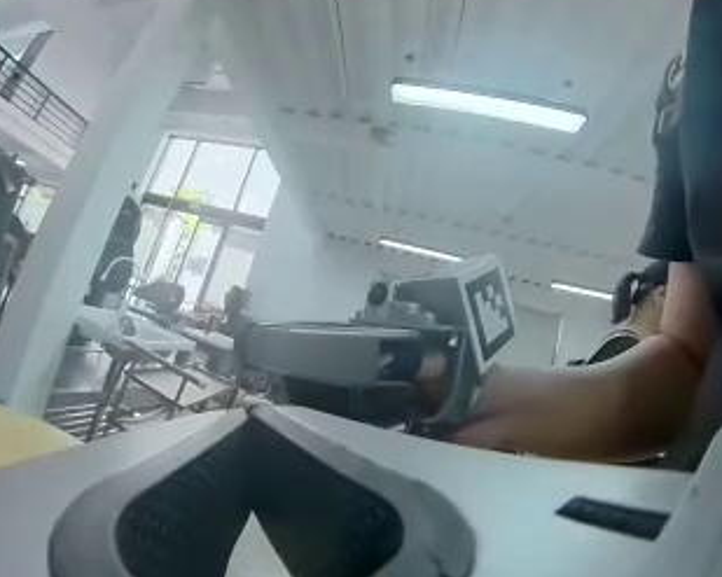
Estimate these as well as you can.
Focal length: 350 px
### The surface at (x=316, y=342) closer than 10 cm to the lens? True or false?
false

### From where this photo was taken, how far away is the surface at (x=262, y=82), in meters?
about 2.31 m

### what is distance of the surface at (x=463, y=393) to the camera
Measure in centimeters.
about 23 cm

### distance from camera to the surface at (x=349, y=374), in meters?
about 0.20 m

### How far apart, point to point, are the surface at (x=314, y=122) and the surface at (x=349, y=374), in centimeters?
about 303 cm

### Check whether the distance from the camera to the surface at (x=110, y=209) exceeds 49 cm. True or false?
true

